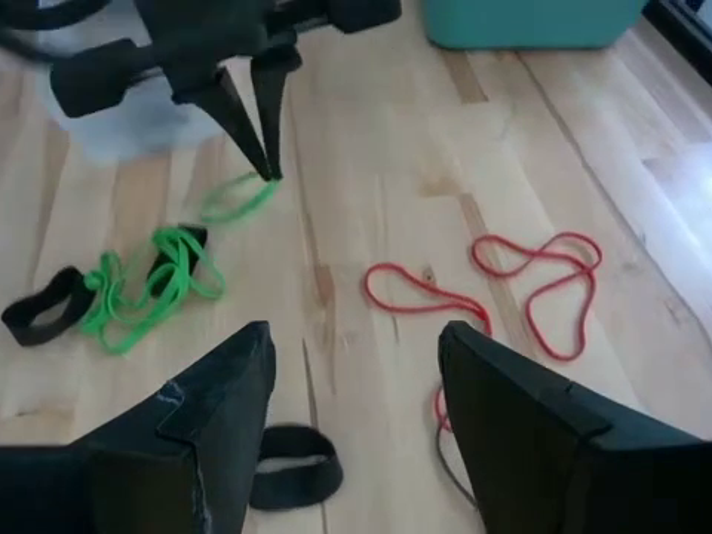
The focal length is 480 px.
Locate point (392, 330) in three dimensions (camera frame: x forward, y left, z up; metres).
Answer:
(0.290, -0.021, -0.037)

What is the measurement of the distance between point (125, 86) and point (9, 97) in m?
0.269

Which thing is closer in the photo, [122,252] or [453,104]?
[122,252]

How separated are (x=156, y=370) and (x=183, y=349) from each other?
0.062 ft

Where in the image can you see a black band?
(291, 463)

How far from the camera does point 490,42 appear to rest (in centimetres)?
43.9

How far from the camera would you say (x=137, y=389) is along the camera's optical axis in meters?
0.265

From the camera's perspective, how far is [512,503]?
79 mm

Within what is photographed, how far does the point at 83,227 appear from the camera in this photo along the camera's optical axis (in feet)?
1.083

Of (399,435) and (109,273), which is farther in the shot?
(109,273)

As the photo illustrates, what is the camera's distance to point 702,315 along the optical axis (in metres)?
0.299

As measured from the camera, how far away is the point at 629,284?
31.1 cm

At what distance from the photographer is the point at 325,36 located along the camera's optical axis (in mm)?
465

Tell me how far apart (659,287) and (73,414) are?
13.93 inches

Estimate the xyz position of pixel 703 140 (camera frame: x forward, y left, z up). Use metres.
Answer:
(0.383, -0.263, 0.096)

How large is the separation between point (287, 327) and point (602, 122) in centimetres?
30.0

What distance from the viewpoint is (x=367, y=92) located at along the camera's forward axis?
0.415m

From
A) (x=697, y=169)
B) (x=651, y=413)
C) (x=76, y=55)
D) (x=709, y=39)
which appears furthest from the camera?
(x=709, y=39)
